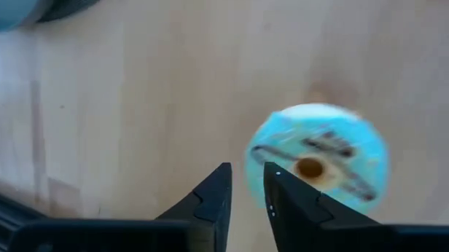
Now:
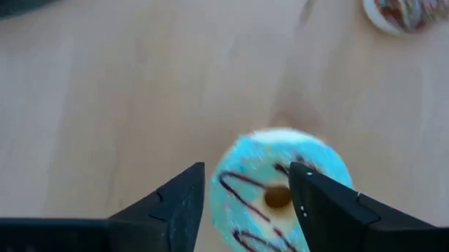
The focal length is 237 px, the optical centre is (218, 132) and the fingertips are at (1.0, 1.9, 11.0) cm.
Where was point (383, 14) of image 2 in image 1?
out of view
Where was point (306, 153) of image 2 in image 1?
[335, 130]
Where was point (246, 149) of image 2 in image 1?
[276, 126]
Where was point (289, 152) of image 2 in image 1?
[318, 129]
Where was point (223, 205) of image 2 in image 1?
[256, 174]
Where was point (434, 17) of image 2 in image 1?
out of view
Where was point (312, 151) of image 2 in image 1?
[341, 128]
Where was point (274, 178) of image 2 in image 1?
[303, 151]
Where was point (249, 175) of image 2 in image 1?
[281, 149]
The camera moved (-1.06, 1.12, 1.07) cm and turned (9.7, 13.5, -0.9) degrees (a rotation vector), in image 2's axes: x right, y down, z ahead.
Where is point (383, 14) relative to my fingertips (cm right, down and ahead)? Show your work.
Match in image 1: out of view, so can't triangulate
Depth: about 12.8 cm
Right of the camera: about 9.1 cm
Down from the camera: about -6.5 cm
From the fingertips = (right, down, depth) - fingertips = (9.1, -6.5, 12.8) - (1.0, 1.9, 11.0) = (8.1, -8.4, 1.8) cm
Between the fingers? no
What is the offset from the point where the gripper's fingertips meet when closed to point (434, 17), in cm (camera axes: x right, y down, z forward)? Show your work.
Match in image 1: out of view, so can't triangulate
Depth: about 12.5 cm
Right of the camera: about 11.5 cm
Down from the camera: about -6.2 cm
From the fingertips = (right, down, depth) - fingertips = (11.5, -6.2, 12.5) - (1.0, 1.9, 11.0) = (10.5, -8.1, 1.5) cm
Between the fingers? no
